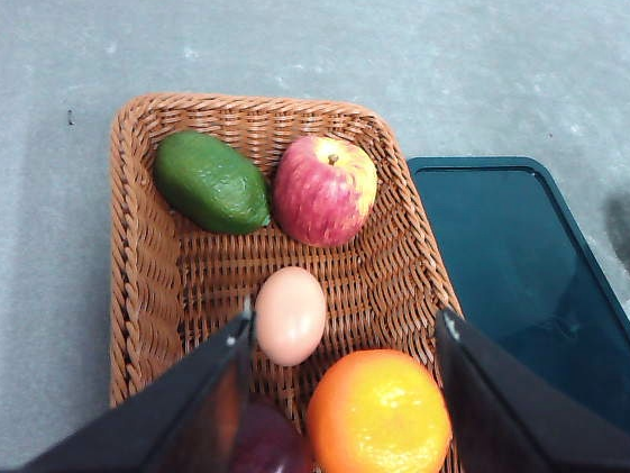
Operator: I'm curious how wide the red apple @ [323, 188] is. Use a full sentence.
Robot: The breadth of the red apple @ [323, 188] is about 6.9 centimeters.
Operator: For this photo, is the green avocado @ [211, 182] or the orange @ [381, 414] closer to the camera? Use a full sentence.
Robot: In the comparison between the green avocado @ [211, 182] and the orange @ [381, 414], the closer to the camera is the orange.
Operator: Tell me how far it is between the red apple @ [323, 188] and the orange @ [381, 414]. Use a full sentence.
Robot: The Euclidean distance from the red apple @ [323, 188] to the orange @ [381, 414] measures 13.7 centimeters.
